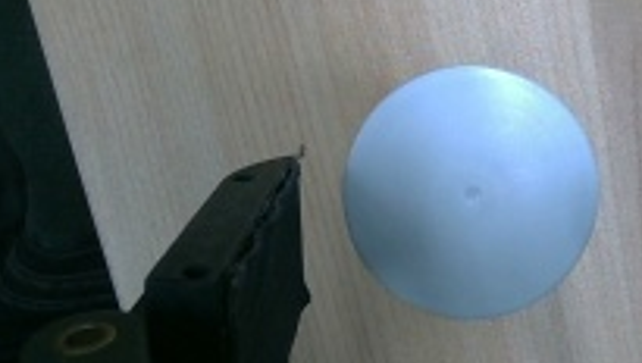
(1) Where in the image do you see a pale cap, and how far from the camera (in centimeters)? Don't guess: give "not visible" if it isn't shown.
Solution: (x=471, y=192), 10.5 cm
